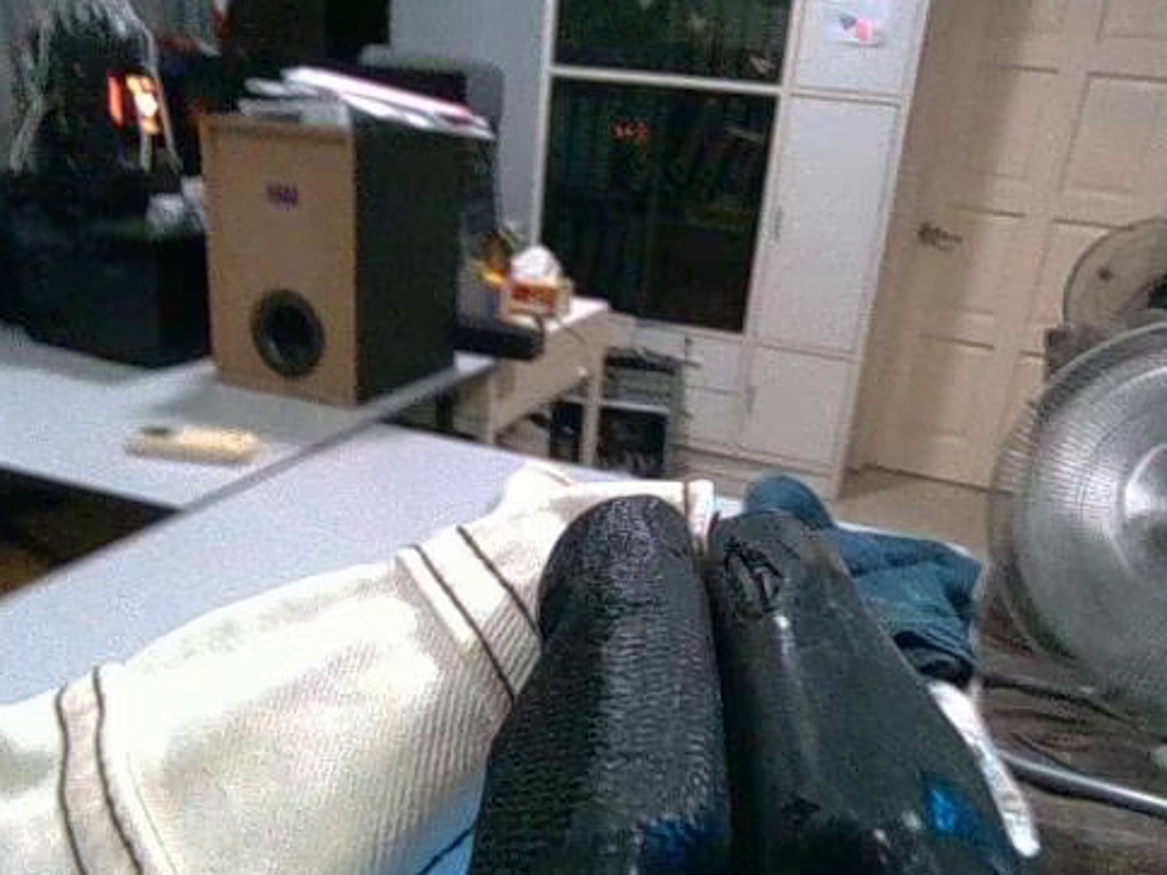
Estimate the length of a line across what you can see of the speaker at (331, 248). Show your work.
Physical size ≈ 32.3 cm
Endpoints: (328, 401), (334, 128)
Size in pixels = √((334 - 328)² + (401 - 128)²) = 273 px
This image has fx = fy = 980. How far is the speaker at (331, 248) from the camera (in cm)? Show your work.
Distance from the camera = focal length × physical size / size in pixels = 980 × 32.3 / 273 = 115.9 cm
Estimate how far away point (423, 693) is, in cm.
10.5
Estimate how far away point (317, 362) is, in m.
1.206
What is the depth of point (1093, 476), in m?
1.109
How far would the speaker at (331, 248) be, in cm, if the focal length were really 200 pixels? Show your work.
Distance from the camera = focal length × physical size / size in pixels = 200 × 32.3 / 273 = 23.7 cm
